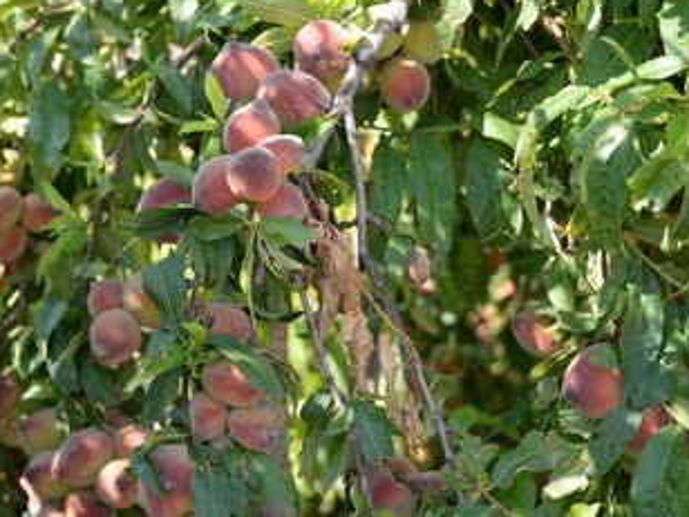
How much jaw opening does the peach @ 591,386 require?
6.0 cm

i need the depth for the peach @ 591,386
160.1 cm

